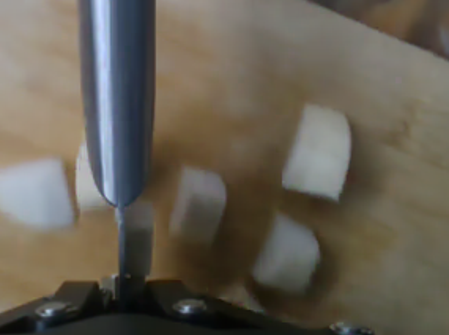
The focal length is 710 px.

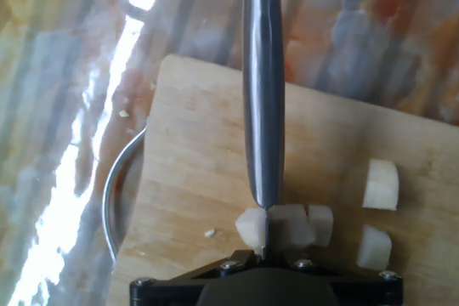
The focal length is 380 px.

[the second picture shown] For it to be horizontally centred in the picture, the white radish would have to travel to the left.
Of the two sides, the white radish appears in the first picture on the left.
